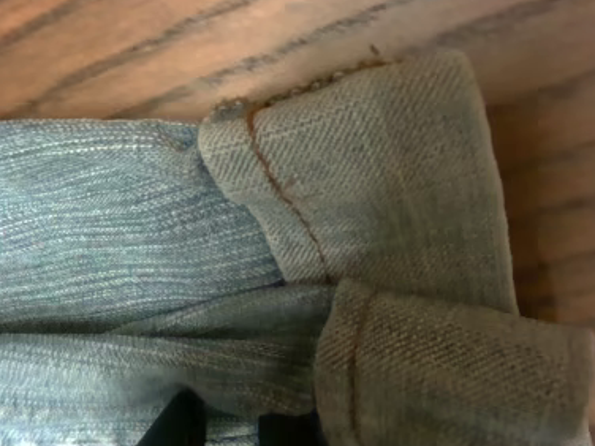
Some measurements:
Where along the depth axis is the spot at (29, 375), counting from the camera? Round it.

10 centimeters

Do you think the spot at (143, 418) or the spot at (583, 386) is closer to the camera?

The spot at (583, 386)

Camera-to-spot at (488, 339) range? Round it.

8 centimeters

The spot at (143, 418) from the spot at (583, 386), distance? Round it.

8 centimeters

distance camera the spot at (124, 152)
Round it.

9 centimeters

